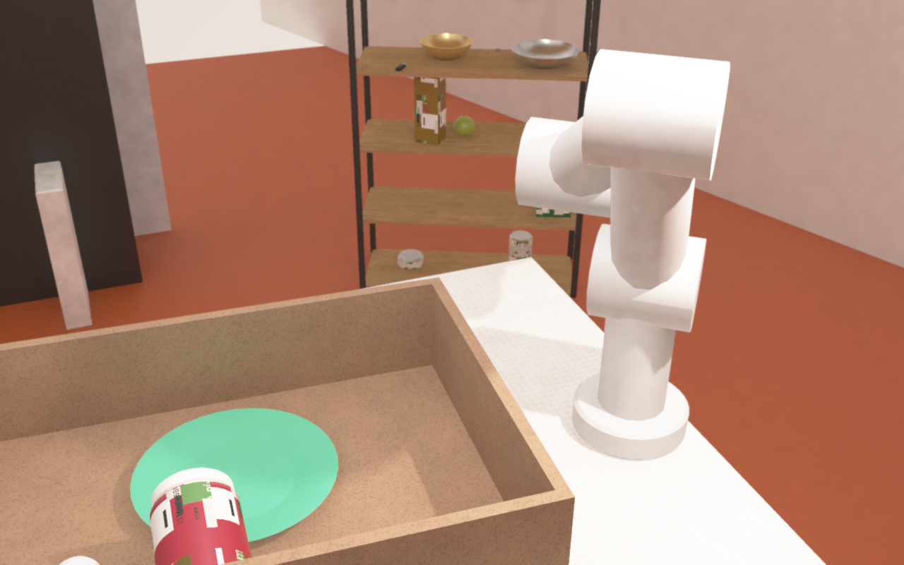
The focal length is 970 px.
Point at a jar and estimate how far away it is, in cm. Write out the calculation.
Location: (198, 520)
Edge pixels: (150, 523), (242, 512)
Size in the image = √((242 - 150)² + (523 - 512)²) = 93 px
Real size ≈ 7.9 cm
Depth = focal length · real size / size in the image = 970 · 7.9 / 93 = 82.4 cm
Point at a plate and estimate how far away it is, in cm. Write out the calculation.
Location: (257, 462)
Edge pixels: (142, 457), (332, 486)
Size in the image = √((332 - 142)² + (486 - 457)²) = 192 px
Real size ≈ 21.0 cm
Depth = focal length · real size / size in the image = 970 · 21.0 / 192 = 106.1 cm
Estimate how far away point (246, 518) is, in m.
0.967
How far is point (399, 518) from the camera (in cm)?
97.5
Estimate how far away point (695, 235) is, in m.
3.361
